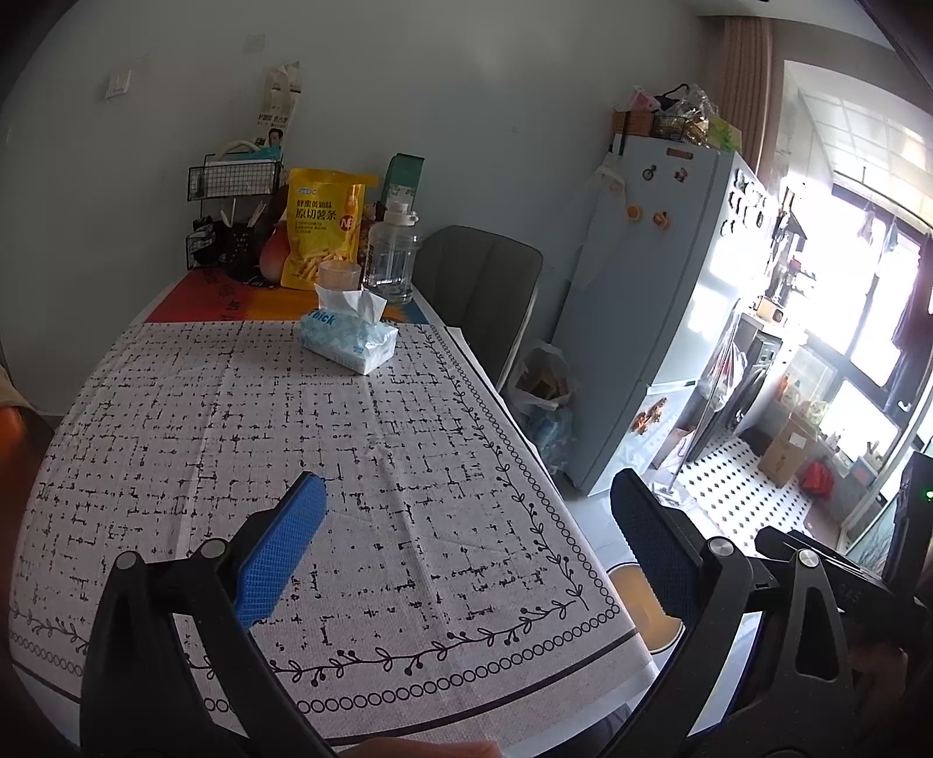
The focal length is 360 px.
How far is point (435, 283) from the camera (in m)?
1.11
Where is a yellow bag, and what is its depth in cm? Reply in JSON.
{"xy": [325, 201], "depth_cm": 68.8}
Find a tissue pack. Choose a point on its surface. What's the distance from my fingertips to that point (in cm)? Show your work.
Where the fingertips would meet: pixel (464, 467), depth ≈ 13.1 cm
Tissue pack: pixel (344, 330), depth ≈ 51.9 cm
Forward = object depth - fingertip depth = 51.9 - 13.1 = 38.8 cm
Right of the fingertips ≈ -18.2 cm
Down from the fingertips ≈ -10.1 cm
Total distance = sqrt(forward^2 + right^2 + down^2) = sqrt(38.8^2 + (-18.2)^2 + (-10.1)^2) = 44.0 cm
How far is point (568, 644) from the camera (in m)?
0.24
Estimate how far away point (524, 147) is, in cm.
103.9
